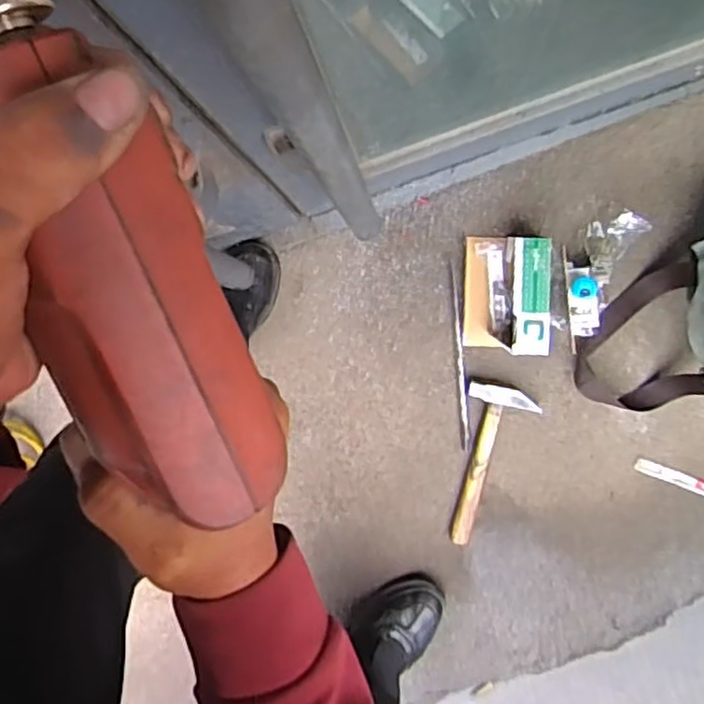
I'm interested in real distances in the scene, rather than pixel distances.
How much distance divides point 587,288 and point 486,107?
281mm

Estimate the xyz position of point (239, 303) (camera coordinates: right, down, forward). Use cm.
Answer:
(-15.7, -7.2, 96.6)

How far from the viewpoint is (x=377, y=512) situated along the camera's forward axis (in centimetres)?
107.1

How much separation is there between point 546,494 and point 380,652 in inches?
12.78

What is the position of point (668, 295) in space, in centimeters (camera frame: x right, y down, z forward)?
(42.2, -8.1, 93.0)

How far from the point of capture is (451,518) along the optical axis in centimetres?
105.7

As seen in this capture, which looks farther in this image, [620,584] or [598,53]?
[620,584]

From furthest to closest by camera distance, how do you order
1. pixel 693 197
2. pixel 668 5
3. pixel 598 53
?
pixel 693 197 > pixel 598 53 > pixel 668 5

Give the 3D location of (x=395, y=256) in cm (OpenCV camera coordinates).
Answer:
(6.3, -14.5, 100.6)

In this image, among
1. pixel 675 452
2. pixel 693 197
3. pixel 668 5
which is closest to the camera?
pixel 668 5

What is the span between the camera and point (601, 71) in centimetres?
78.1

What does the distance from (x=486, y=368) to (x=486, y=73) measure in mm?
456

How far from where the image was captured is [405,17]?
0.96 meters

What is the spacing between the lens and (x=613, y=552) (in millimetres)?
1027

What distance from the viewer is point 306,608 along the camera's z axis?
0.34 meters

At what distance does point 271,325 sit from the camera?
103.4 centimetres

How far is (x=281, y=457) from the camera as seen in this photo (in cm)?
23.6

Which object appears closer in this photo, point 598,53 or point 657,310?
point 598,53

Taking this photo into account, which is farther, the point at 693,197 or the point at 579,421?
the point at 579,421

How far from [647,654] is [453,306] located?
553 mm

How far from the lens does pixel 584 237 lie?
0.95 meters

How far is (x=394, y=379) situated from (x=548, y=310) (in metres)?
0.24

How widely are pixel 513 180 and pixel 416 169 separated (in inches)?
5.43
